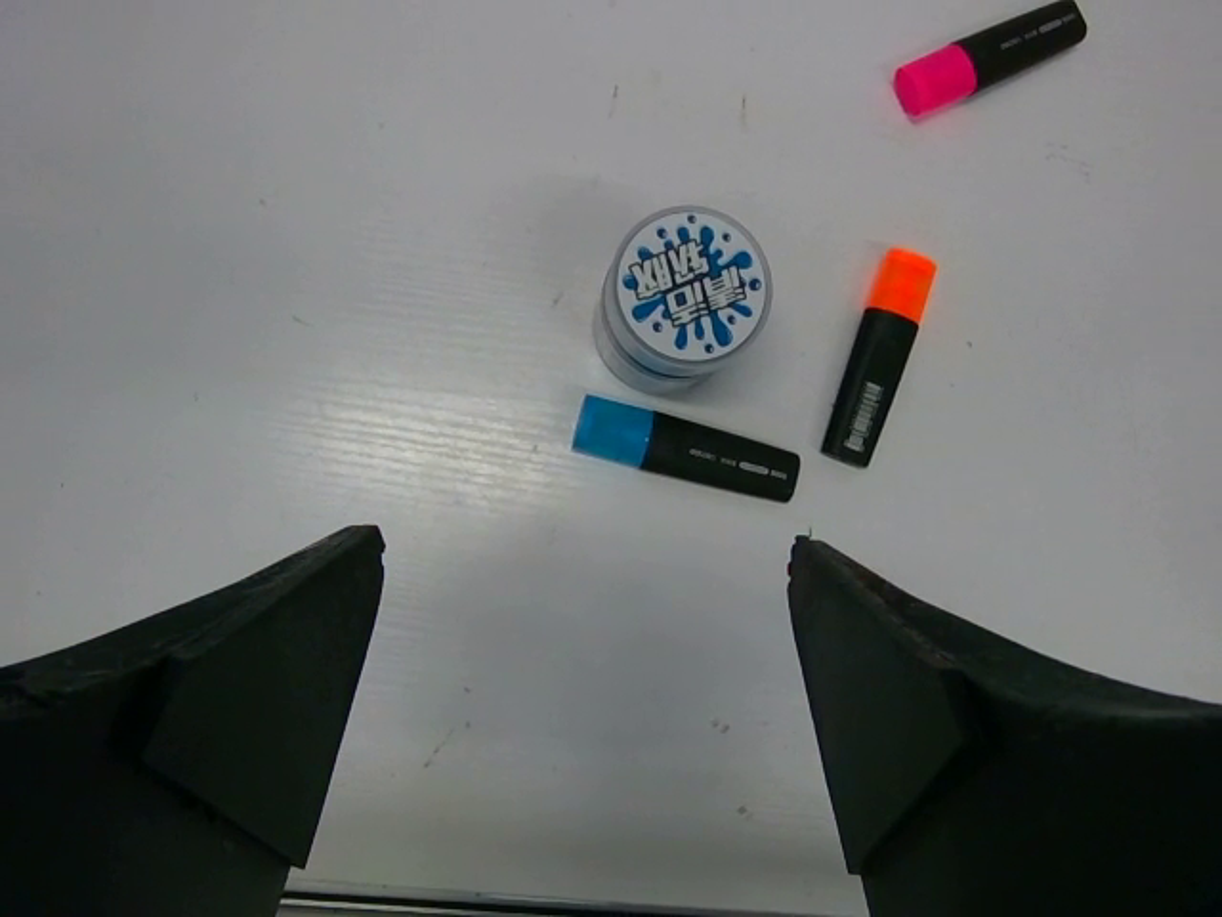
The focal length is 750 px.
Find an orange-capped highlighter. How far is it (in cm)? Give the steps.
Location: (905, 276)
Edges: (844, 460), (914, 252)
Size in pixels = √((914 - 844)² + (460 - 252)²) = 219 px
Actual size ≈ 10.5 cm
Distance = focal length · actual size / size in pixels = 750 · 10.5 / 219 = 36.0 cm
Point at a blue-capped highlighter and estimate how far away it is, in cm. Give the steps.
Location: (652, 440)
Edges: (579, 422), (797, 478)
Size in pixels = √((797 - 579)² + (478 - 422)²) = 225 px
Actual size ≈ 10.4 cm
Distance = focal length · actual size / size in pixels = 750 · 10.4 / 225 = 34.7 cm
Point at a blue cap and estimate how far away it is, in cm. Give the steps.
Location: (613, 430)
Edges: (579, 422), (647, 440)
Size in pixels = √((647 - 579)² + (440 - 422)²) = 70 px
Actual size ≈ 3.1 cm
Distance = focal length · actual size / size in pixels = 750 · 3.1 / 70 = 33.2 cm
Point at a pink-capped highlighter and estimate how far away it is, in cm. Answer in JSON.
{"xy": [1007, 48], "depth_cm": 36.6}
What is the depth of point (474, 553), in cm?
33.9
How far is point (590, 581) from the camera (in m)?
0.344
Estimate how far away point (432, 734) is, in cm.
33.2
